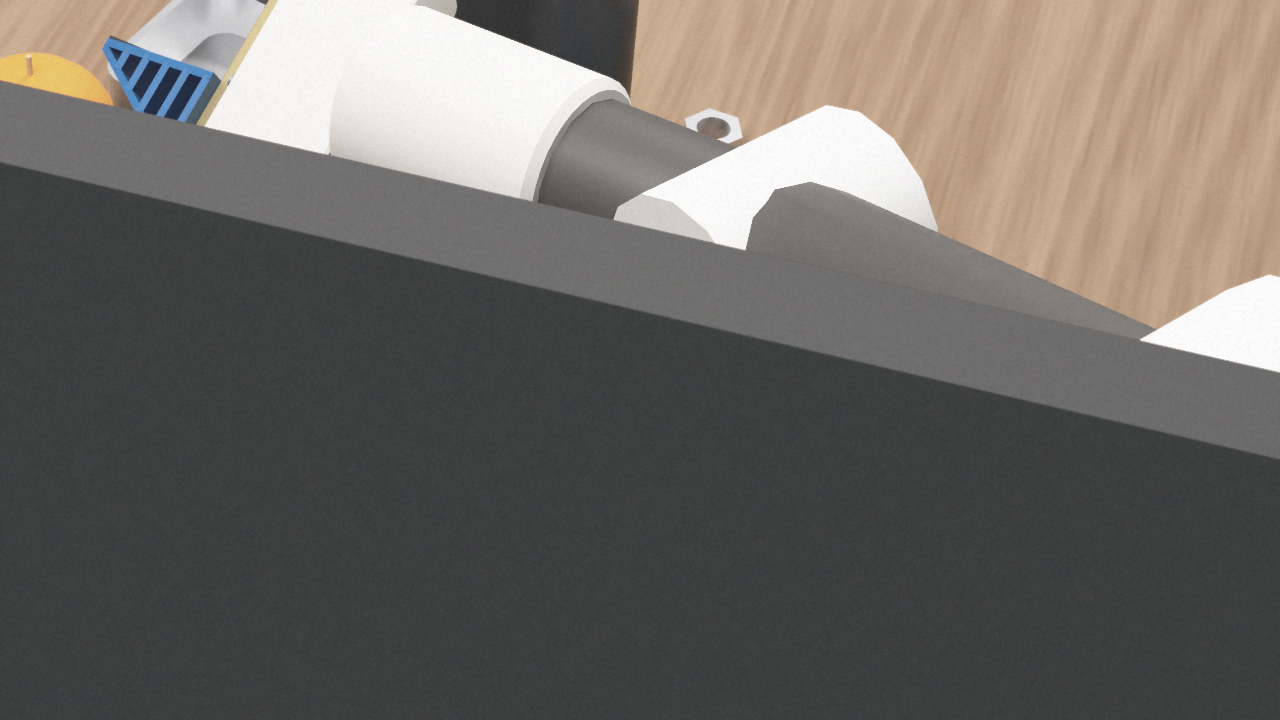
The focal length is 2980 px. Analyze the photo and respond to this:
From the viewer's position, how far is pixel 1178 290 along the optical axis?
1.378 meters

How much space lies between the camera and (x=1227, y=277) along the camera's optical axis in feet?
4.551

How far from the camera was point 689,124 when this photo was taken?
4.652 feet

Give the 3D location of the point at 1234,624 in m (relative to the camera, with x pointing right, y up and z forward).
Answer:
(0.097, -0.043, 0.487)

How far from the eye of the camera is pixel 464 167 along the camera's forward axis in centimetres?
92.8

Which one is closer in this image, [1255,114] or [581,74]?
[581,74]

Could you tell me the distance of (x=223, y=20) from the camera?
1455 mm

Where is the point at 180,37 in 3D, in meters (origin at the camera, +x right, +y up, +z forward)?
(-0.220, 0.155, 1.432)

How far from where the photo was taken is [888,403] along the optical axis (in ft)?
1.558

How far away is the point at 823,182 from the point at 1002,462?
41.9 cm

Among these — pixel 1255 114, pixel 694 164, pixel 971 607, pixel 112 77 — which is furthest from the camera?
pixel 1255 114

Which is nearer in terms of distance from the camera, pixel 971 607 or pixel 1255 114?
pixel 971 607

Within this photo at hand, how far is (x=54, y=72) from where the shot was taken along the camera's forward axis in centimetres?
132.4

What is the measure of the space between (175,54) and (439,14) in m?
0.497

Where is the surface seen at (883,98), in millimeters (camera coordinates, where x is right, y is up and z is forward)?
(120, 128, 1466)

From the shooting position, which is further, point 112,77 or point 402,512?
point 112,77

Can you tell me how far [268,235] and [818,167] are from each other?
42.5 cm

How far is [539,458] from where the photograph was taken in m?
0.504

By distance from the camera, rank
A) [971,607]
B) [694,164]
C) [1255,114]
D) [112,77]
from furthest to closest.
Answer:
[1255,114], [112,77], [694,164], [971,607]

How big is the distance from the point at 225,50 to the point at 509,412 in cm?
98.2

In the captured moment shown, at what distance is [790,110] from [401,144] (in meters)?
0.539

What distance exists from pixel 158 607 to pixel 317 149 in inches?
16.61

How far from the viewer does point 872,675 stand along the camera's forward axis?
1.700 feet
